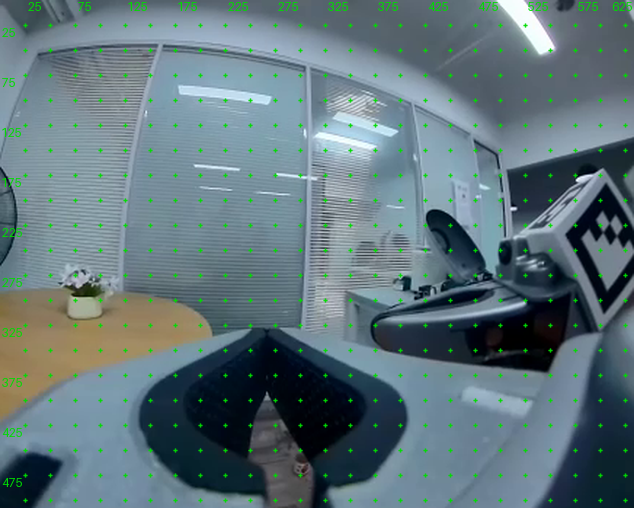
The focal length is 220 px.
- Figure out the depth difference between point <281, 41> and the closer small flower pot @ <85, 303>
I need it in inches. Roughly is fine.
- 29 inches
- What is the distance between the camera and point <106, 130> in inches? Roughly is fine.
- 30 inches
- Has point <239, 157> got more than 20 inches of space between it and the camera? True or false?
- True
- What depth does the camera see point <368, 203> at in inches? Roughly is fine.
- 63 inches
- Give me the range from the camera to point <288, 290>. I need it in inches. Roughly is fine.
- 53 inches
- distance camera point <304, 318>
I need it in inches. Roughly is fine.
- 56 inches
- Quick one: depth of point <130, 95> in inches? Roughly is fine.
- 31 inches
